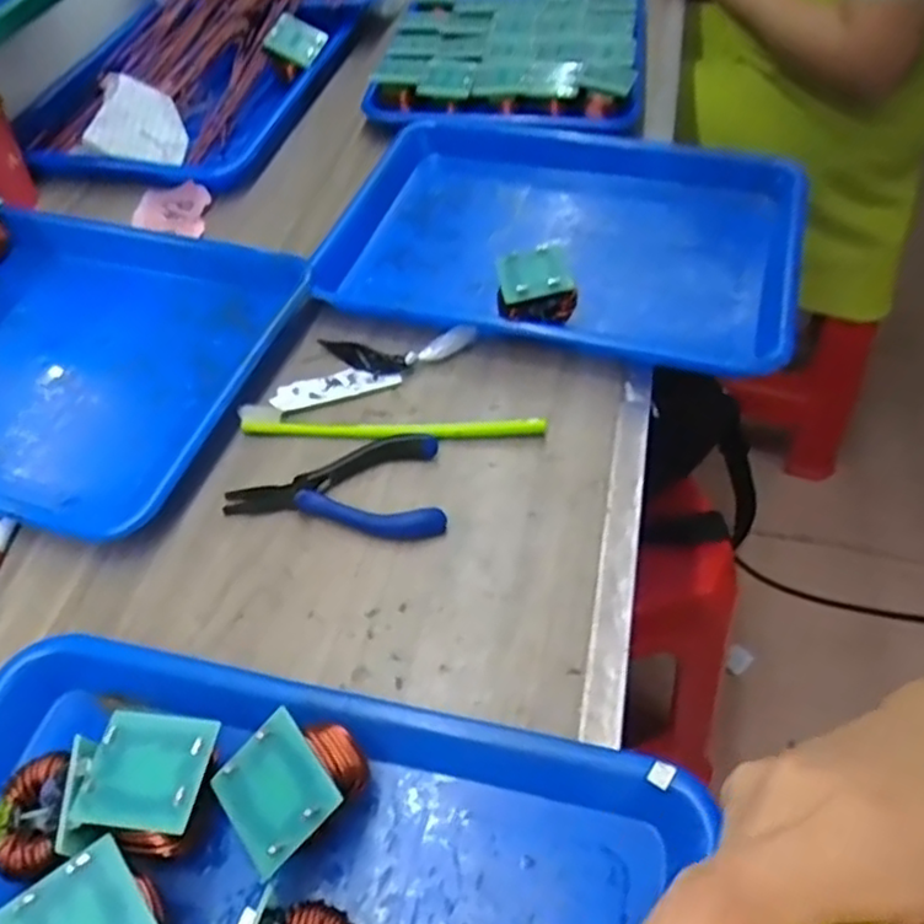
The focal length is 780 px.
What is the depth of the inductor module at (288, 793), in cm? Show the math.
Opposite edges: (349, 732), (240, 841)
Real size parallel to the image plane ≈ 6.4 cm
Size in the image = sqrt((349 - 240)^2 + (841 - 732)^2) = 154 px
Distance from the camera = focal length * real size / size in the image = 780 * 6.4 / 154 = 32.4 cm
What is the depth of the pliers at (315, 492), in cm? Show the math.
Opposite edges: (223, 511), (437, 442)
Real size parallel to the image plane ≈ 13.0 cm
Size in the image = sqrt((437 - 223)^2 + (511 - 442)^2) = 225 px
Distance from the camera = focal length * real size / size in the image = 780 * 13.0 / 225 = 45.1 cm
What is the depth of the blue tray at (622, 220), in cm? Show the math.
Opposite edges: (312, 257), (796, 324)
Real size parallel to the image plane ≈ 37.2 cm
Size in the image = sqrt((796 - 312)^2 + (324 - 257)^2) = 489 px
Distance from the camera = focal length * real size / size in the image = 780 * 37.2 / 489 = 59.3 cm
